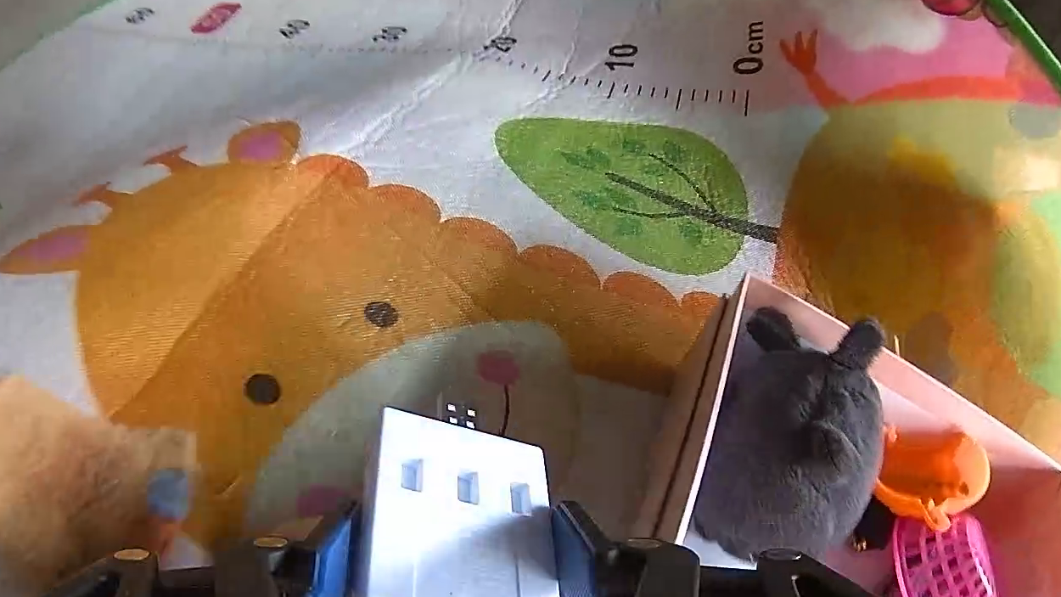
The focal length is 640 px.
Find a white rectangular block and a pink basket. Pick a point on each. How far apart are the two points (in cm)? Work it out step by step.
White rectangular block: at (459, 555), depth ≈ 12.5 cm
Pink basket: at (947, 577), depth ≈ 17.8 cm
Offset in the image plane ≈ 19.3 cm
Depth offset = 17.8 - 12.5 = 5.3 cm
Distance = sqrt(offset in the image plane^2 + depth offset^2) = sqrt(19.3^2 + 5.3^2) = 20.0 cm
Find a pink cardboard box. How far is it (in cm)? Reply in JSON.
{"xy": [701, 419], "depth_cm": 18.0}
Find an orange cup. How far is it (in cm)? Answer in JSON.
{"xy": [934, 470], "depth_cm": 19.5}
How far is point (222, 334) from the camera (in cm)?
24.3
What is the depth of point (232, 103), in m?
0.43
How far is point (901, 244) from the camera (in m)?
0.28
